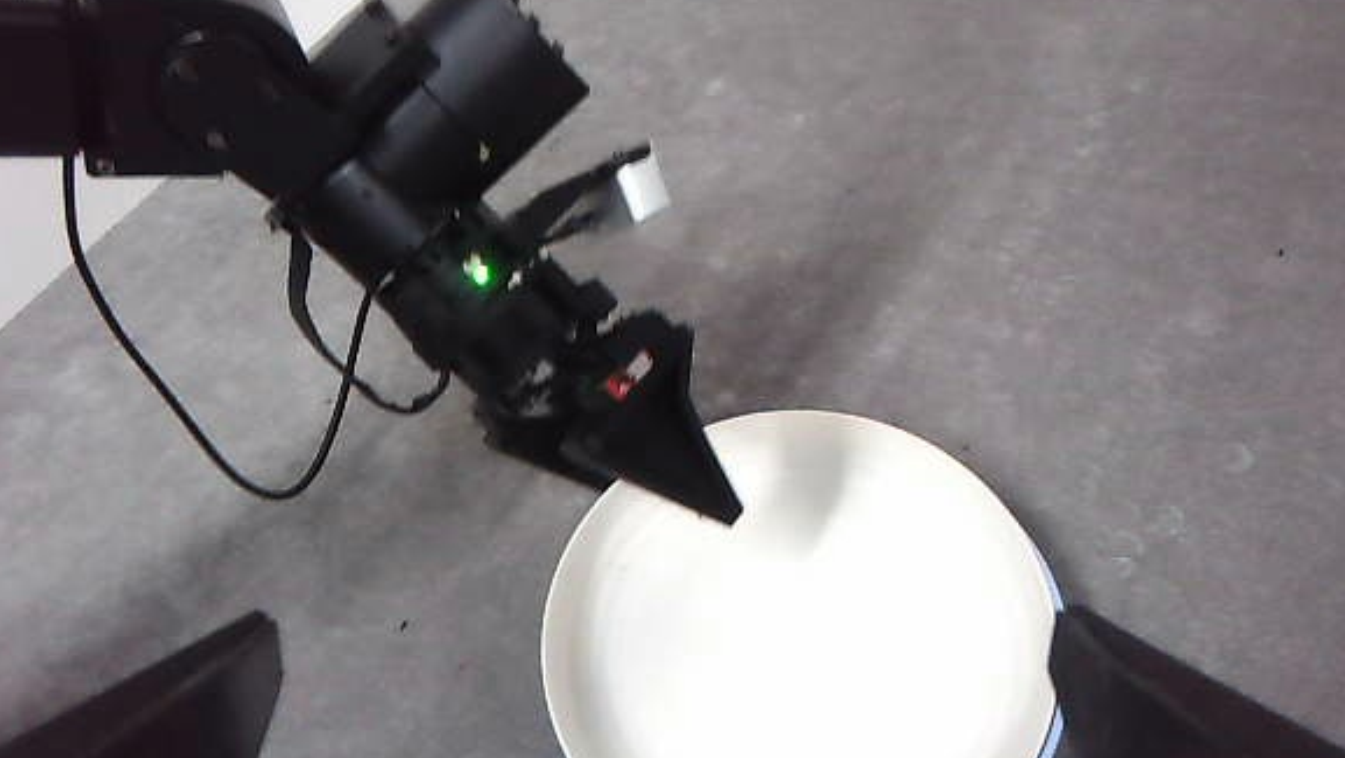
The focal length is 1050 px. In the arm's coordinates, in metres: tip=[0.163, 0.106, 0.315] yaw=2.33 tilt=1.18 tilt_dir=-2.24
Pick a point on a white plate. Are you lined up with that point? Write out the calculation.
White plate: at (807, 649)
Going straight down, the gripper lands: below the image
Offset right in the image ~ -0.030 m
Offset up in the image ~ 0.166 m
Image right, in the arm's axes = (cos(yaw), sin(yaw)) = (cos(2.33), sin(2.33)) = (-0.688, 0.725)
Image up, in the arm's axes = (-sin(yaw), cos(yaw)) = (-0.725, -0.688)
Move = offset right * image right + offset up * image up = -0.030 * (-0.688, 0.725) + 0.166 * (-0.725, -0.688) = (-0.100, -0.136) m
New position = tip + move = (0.163, 0.106) + (-0.100, -0.136) = (0.063, -0.030) m
Length of the move = sqrt((-0.100)**2 + (-0.136)**2) = 0.169 m
Lined up (within 0.02 m)? 0.169 >= 0.02, so no
